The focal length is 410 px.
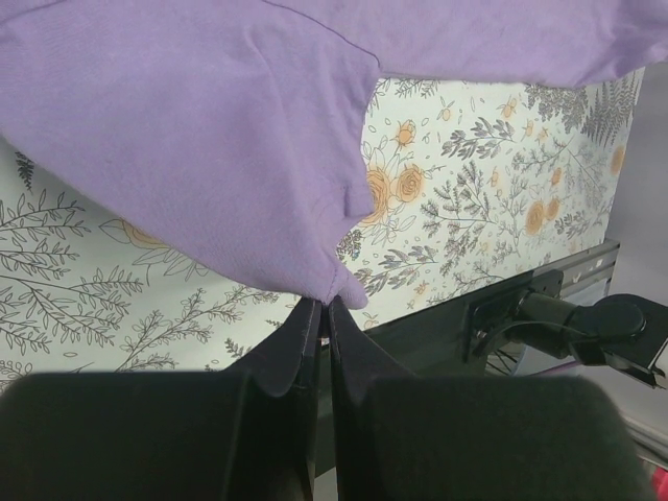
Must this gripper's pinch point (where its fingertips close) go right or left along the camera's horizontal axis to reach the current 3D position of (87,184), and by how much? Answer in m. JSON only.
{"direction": "left", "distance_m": 0.098}

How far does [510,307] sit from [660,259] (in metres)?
0.325

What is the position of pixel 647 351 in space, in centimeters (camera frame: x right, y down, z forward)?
(29.3, 8.8, 36.8)

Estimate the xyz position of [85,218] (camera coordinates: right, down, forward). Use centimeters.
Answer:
(-11.2, -1.7, 18.9)

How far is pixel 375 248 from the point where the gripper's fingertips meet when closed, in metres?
0.169

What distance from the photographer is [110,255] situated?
0.656 feet

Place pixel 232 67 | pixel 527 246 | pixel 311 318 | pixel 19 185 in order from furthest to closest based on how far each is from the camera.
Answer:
pixel 527 246, pixel 232 67, pixel 19 185, pixel 311 318

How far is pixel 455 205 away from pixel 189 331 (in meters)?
0.246

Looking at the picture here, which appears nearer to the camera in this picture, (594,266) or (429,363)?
(429,363)

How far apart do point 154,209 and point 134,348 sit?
0.084 meters

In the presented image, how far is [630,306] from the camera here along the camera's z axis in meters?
0.386

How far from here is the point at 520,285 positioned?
47.5 cm

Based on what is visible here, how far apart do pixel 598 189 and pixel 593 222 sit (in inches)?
1.88

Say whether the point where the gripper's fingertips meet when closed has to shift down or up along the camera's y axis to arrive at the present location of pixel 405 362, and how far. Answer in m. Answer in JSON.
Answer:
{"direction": "down", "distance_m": 0.082}

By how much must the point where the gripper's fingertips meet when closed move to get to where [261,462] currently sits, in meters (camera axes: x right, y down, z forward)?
(-0.005, 0.004, -0.107)

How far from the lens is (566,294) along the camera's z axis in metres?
0.576

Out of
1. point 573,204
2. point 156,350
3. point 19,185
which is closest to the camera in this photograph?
point 19,185

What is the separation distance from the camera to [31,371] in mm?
192

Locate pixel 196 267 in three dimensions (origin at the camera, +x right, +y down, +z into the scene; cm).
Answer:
(-7.2, 0.8, 23.0)

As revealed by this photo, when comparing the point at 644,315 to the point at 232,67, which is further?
the point at 644,315

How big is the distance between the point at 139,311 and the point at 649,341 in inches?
16.82

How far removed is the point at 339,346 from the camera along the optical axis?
0.094m

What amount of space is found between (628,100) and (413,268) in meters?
0.431

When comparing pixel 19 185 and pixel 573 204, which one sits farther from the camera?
pixel 573 204

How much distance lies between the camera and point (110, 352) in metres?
0.212

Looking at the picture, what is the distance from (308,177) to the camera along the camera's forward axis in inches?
10.18

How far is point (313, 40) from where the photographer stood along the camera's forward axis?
0.229 meters
